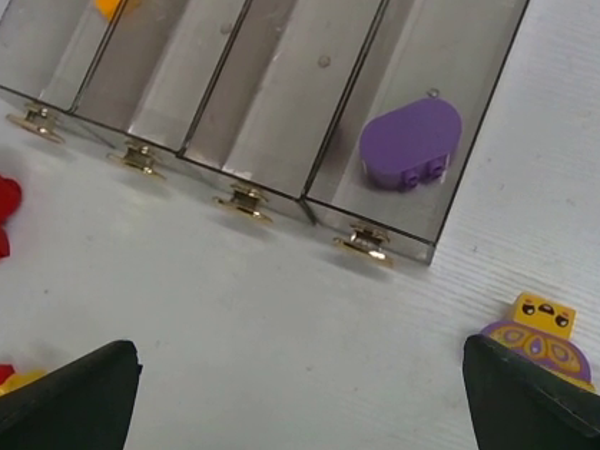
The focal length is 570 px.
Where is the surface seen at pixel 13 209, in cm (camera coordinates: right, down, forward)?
(-20.7, -1.0, 41.6)

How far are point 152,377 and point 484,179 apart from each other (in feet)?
0.836

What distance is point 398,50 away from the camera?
1.300 feet

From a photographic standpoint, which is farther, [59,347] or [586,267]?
[59,347]

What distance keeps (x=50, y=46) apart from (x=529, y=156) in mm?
354

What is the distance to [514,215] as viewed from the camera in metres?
0.356

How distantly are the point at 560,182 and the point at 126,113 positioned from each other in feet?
0.995

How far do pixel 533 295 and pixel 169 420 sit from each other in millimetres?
242

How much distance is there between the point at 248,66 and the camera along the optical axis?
0.415 metres

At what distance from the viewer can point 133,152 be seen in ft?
1.222

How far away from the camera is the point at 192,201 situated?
0.400 m

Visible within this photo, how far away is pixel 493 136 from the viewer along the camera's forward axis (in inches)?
14.61

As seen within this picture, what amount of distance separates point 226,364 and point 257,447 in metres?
0.057

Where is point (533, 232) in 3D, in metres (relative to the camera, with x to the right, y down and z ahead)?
(0.147, 0.005, 0.352)

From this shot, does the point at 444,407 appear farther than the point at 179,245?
No

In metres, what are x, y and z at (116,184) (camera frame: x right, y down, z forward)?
(-0.131, -0.029, 0.413)

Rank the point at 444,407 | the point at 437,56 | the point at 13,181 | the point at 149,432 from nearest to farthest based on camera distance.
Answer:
the point at 444,407
the point at 149,432
the point at 437,56
the point at 13,181

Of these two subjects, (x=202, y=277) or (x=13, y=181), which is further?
(x=13, y=181)

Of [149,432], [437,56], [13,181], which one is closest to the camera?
[149,432]

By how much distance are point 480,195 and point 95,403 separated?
0.298 m

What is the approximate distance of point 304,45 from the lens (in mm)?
410

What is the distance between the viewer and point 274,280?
0.375m

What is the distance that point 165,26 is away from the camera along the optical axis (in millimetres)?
431
